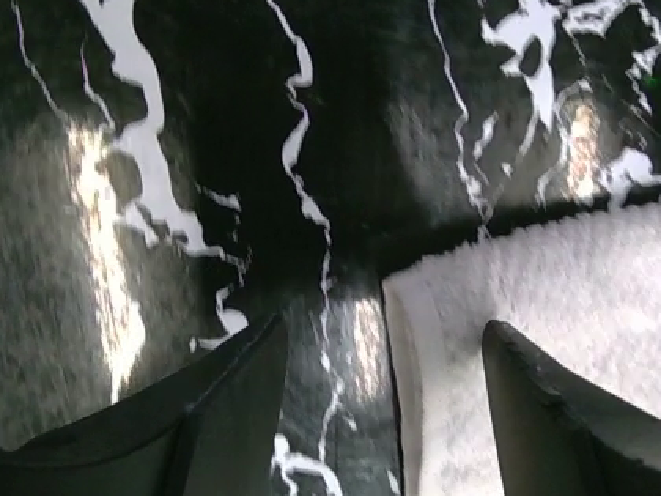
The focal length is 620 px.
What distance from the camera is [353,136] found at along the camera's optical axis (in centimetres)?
15.5

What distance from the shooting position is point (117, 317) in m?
0.164

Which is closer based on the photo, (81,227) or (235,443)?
(235,443)

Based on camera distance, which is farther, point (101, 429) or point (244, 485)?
point (244, 485)

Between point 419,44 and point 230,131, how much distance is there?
0.051m

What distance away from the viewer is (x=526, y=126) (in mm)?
160

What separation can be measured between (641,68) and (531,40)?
0.034 m

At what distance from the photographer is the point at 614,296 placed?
16.8cm

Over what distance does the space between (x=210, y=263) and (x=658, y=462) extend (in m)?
0.121

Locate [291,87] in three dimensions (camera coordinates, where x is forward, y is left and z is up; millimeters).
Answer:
(150, 9, 39)

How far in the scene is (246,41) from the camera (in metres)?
0.145

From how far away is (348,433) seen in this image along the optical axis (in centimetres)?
18.5

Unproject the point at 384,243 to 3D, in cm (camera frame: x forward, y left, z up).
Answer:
(16.6, -1.5, 0.1)

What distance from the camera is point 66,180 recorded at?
15.1 centimetres

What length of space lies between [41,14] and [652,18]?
0.486ft

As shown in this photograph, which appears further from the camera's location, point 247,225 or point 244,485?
point 247,225

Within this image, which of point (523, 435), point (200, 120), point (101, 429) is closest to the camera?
point (101, 429)

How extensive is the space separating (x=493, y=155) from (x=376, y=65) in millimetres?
39

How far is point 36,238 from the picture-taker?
15.5cm

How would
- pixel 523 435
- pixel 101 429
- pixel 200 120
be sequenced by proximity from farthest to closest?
pixel 200 120 > pixel 523 435 > pixel 101 429

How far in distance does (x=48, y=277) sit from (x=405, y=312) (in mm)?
90

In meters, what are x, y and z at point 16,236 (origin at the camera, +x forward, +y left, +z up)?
(0.154, 0.075, 0.003)

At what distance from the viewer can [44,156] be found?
149 mm
